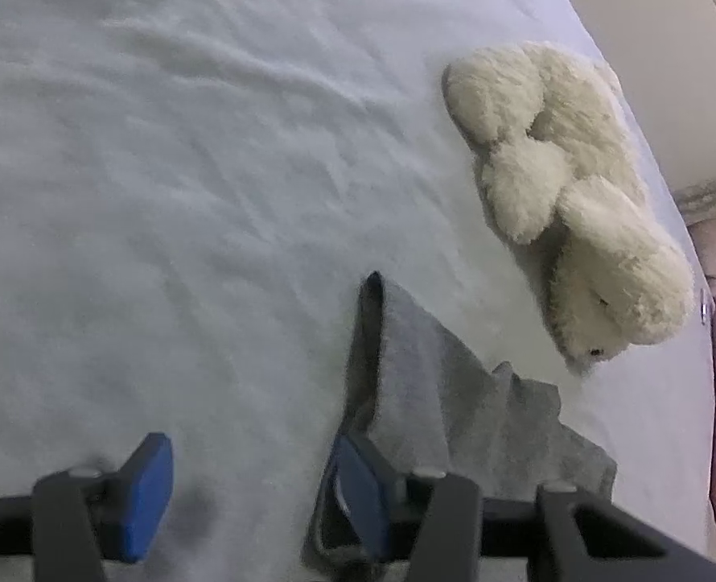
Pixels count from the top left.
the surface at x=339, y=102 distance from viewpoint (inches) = 12.9
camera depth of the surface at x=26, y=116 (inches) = 7.2
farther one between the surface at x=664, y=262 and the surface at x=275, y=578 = surface at x=664, y=262
